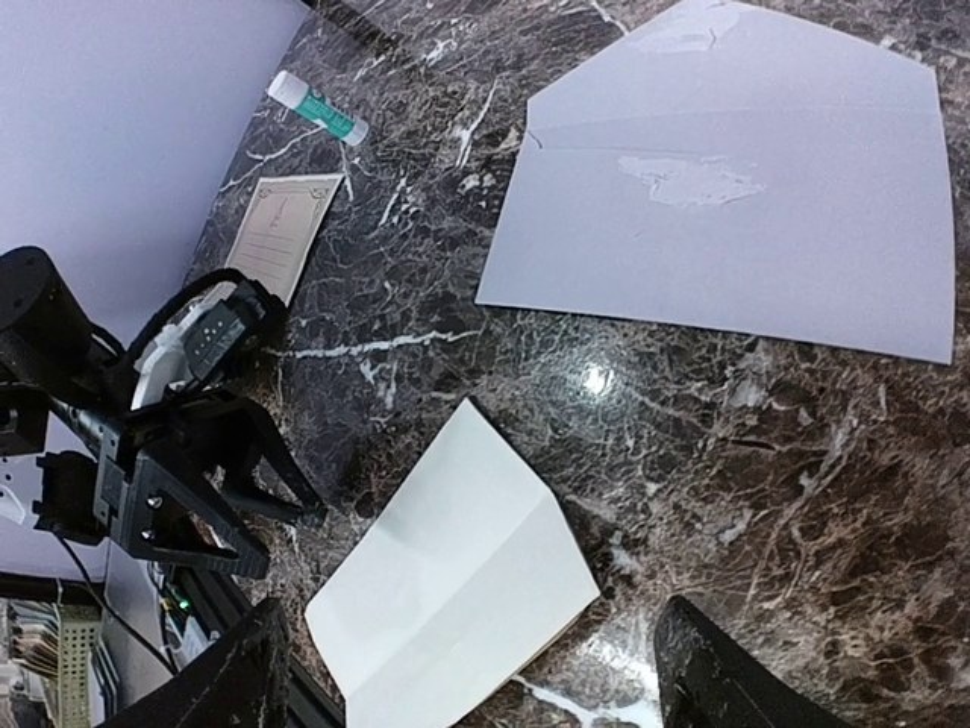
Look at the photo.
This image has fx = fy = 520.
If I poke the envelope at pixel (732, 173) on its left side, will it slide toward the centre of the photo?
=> no
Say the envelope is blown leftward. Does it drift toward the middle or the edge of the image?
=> the middle
